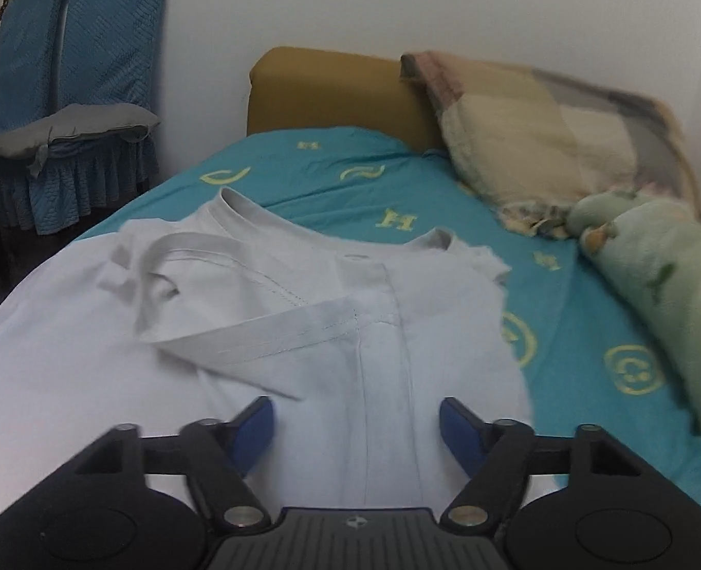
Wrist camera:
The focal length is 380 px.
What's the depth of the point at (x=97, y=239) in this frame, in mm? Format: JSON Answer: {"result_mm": 268}
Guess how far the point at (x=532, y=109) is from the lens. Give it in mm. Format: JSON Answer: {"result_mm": 566}
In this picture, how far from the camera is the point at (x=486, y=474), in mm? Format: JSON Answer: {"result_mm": 71}
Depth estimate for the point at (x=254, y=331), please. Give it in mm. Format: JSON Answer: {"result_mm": 191}
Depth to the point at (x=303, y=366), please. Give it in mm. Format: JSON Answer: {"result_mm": 182}
